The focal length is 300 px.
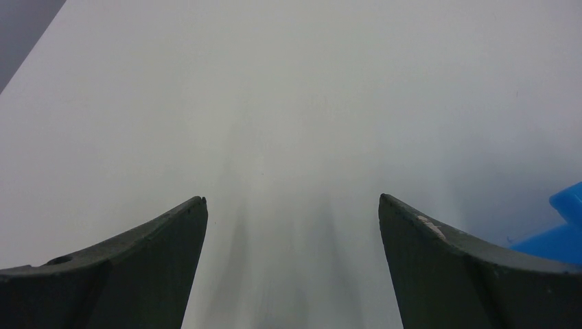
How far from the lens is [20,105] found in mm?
257

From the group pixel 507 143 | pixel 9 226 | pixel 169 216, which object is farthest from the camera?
pixel 507 143

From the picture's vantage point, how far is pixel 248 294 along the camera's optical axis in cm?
18.8

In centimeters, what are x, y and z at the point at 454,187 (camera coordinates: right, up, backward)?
(12.0, -1.7, -22.2)

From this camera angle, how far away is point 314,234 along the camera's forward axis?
8.11 inches

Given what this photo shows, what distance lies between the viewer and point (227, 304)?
0.185 m

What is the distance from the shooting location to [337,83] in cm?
27.0

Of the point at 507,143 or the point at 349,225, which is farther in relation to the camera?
the point at 507,143

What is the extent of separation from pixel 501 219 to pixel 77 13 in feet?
1.466

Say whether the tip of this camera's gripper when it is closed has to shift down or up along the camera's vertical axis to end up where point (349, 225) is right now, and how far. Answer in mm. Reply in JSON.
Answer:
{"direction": "down", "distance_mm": 24}

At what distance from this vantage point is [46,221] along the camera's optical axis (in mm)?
207

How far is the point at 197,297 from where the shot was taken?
0.187 metres

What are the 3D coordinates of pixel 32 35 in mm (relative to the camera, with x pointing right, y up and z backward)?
(-277, 137, -310)

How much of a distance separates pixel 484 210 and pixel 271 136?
0.169 meters

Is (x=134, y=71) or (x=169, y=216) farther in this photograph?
(x=134, y=71)

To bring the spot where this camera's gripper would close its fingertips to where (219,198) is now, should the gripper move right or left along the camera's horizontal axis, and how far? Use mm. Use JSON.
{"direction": "left", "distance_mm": 53}

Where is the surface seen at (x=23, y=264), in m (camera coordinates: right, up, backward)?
(-0.179, -0.065, -0.194)

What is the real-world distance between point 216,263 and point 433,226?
0.145 m

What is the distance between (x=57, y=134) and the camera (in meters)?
0.242

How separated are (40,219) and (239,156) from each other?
14.6cm

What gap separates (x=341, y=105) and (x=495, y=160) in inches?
5.12

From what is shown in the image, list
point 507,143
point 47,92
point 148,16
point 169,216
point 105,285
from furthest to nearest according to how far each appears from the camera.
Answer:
point 148,16, point 47,92, point 507,143, point 169,216, point 105,285

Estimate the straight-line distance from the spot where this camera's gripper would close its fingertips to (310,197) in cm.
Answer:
7.1

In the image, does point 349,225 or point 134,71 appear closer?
point 349,225

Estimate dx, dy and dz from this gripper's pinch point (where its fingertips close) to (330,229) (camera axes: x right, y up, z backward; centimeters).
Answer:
(2.6, -2.7, -5.8)

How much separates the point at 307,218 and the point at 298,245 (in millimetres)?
19

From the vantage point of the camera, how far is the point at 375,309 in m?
0.184
